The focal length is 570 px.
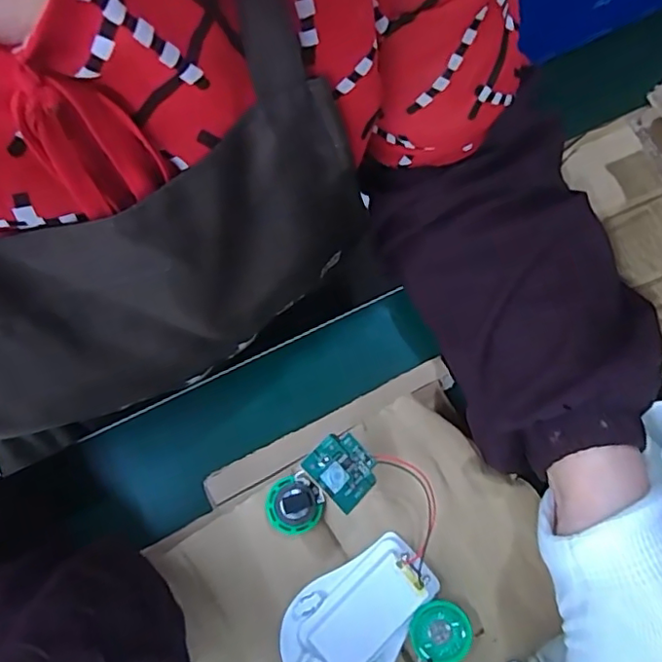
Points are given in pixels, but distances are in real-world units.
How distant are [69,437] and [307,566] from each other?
0.282 m

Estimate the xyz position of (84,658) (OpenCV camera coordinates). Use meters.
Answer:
(-0.087, 0.115, 0.201)

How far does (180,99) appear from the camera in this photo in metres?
0.202

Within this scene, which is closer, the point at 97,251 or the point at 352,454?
the point at 97,251

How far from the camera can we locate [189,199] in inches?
8.80

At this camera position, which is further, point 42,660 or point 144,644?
point 144,644

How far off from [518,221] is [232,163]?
0.469ft

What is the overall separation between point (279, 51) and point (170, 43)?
41 millimetres

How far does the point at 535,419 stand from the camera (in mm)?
254

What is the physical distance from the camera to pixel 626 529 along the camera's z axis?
228 mm

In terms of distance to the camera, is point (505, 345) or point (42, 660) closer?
point (42, 660)

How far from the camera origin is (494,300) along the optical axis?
287 mm

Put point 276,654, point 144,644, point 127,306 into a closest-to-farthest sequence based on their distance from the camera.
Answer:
point 144,644
point 127,306
point 276,654

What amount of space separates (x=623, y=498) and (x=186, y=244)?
0.208 metres

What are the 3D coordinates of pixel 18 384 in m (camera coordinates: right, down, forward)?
(-0.133, 0.023, 0.242)

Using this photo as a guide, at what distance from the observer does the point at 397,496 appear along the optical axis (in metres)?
0.294

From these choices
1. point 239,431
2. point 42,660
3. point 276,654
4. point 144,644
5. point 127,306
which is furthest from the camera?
point 239,431

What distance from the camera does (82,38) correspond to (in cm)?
17.3

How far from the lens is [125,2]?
6.80 inches

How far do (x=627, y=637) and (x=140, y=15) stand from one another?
11.04 inches

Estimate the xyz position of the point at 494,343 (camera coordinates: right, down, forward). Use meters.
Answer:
(0.082, 0.006, 0.286)

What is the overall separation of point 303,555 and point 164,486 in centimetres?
9.3

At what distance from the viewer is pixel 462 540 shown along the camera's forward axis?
0.286m
